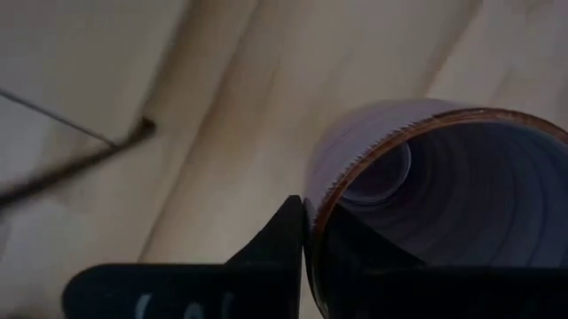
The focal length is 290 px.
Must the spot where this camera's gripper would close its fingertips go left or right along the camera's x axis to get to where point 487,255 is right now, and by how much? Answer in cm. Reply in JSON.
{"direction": "right", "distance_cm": 7.1}

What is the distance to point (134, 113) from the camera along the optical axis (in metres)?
0.152

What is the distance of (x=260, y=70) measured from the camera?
0.192 m

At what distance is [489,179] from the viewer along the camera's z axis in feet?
0.386

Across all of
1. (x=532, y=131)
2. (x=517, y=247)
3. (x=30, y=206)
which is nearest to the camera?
(x=532, y=131)

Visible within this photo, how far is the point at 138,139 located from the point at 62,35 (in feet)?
0.250

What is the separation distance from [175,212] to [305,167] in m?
0.103

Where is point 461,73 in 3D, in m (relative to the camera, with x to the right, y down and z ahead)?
(0.128, -0.064, 0.207)

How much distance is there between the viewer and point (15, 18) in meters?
0.130

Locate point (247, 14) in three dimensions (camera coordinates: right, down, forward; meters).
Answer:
(-0.025, -0.094, 0.181)

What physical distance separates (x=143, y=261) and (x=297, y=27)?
8.15 inches

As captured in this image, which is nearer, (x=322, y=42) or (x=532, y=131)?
(x=532, y=131)

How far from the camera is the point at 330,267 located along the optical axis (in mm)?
78

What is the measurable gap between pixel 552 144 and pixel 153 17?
0.164m

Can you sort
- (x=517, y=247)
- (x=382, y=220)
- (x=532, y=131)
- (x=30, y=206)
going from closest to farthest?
(x=532, y=131) → (x=517, y=247) → (x=382, y=220) → (x=30, y=206)

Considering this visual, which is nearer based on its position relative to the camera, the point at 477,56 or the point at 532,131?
the point at 532,131

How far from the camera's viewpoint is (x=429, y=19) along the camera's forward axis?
194 millimetres

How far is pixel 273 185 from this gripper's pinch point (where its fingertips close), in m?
0.109

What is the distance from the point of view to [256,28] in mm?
184

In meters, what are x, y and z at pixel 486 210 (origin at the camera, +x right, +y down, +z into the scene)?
(0.084, 0.020, 0.119)

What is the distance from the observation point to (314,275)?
0.274 ft

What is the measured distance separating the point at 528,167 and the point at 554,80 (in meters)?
0.175

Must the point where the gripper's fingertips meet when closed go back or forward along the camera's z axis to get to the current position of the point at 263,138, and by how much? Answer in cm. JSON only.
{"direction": "forward", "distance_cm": 9.6}

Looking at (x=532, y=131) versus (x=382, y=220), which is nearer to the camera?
(x=532, y=131)

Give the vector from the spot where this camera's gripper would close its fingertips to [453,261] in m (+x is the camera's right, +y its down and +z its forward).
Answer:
(0.062, 0.024, 0.013)

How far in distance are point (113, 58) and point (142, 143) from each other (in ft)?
0.233

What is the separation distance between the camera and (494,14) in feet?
0.647
